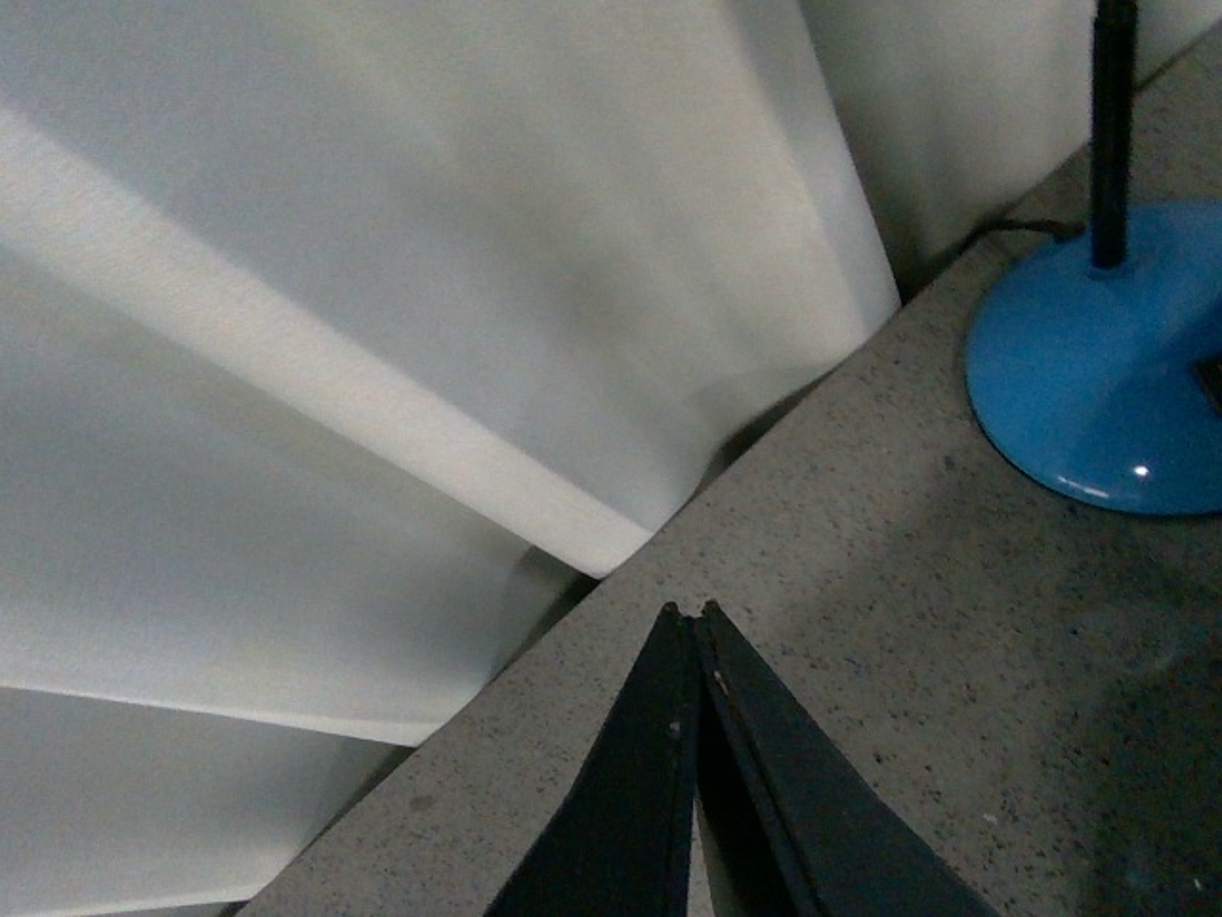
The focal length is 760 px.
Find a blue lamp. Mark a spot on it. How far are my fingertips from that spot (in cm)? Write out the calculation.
Where the fingertips would meet: at (676, 631), depth: about 10.2 cm
Blue lamp: at (1096, 339), depth: about 29.9 cm
Forward = object depth - fingertip depth = 29.9 - 10.2 = 19.7 cm
Right of the fingertips: about 18.4 cm
Down from the fingertips: about -7.3 cm
Distance = sqrt(forward^2 + right^2 + down^2) = sqrt(19.7^2 + 18.4^2 + (-7.3)^2) = 27.9 cm
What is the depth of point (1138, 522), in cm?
28.7
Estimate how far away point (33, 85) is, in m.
0.156
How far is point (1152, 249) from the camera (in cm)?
30.1
